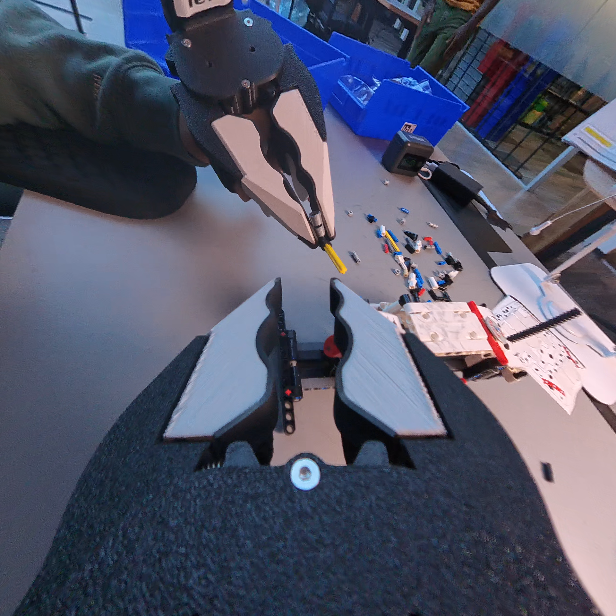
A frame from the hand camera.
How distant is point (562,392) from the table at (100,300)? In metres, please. approx. 0.493m
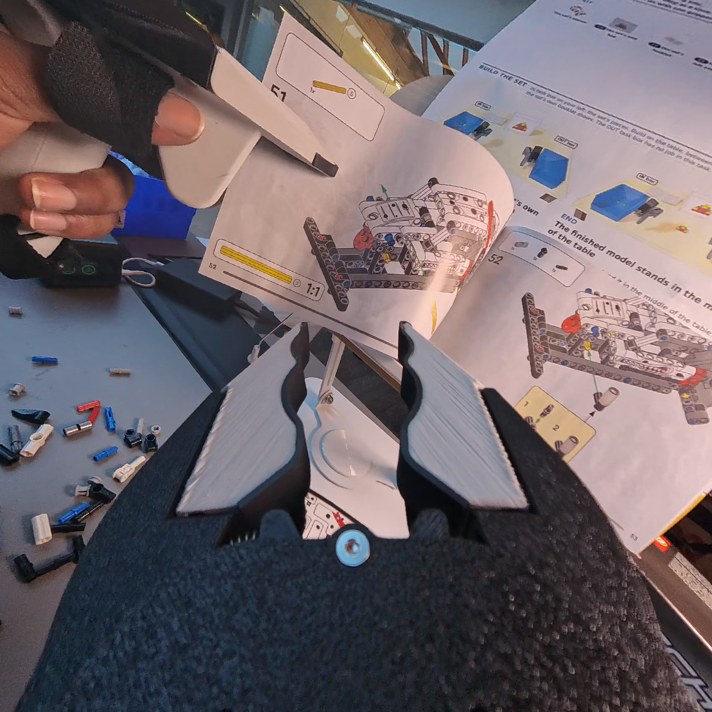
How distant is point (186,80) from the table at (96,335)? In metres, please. approx. 0.301m
